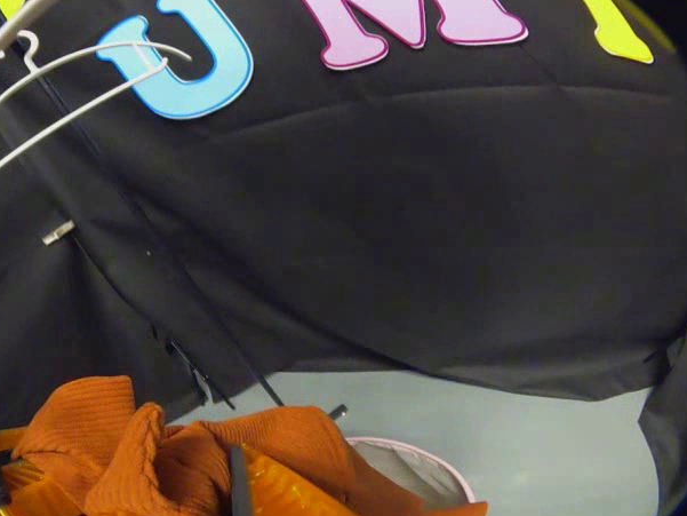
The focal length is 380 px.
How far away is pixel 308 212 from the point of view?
800 millimetres

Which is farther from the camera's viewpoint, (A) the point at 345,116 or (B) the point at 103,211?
(B) the point at 103,211

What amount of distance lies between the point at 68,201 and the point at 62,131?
0.26 meters

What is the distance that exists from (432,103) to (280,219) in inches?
18.20

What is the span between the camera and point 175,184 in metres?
0.82

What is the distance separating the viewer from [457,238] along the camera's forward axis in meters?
0.75

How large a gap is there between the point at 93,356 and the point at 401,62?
1.32 metres

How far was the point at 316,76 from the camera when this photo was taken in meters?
0.55

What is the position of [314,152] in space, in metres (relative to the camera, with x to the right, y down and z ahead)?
(-0.044, -0.228, 0.679)

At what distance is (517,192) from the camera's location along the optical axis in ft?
2.02

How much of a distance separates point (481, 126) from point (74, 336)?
130.6 cm

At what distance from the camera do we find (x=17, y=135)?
667 mm

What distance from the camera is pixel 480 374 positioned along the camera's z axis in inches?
43.02

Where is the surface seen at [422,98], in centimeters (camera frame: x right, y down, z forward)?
(15.2, -28.9, 54.4)

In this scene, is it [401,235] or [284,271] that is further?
[284,271]

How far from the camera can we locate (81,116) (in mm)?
688

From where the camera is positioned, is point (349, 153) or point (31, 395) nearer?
point (349, 153)

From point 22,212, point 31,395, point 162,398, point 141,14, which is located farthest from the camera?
point 162,398

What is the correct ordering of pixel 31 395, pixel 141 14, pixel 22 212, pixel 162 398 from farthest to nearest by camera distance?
1. pixel 162 398
2. pixel 31 395
3. pixel 22 212
4. pixel 141 14

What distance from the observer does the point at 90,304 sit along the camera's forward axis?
0.95 metres

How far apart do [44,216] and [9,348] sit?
53.3 centimetres

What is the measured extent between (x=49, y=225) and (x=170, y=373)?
81.8 centimetres

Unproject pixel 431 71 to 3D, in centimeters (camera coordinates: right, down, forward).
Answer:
(16.8, -32.5, 50.0)
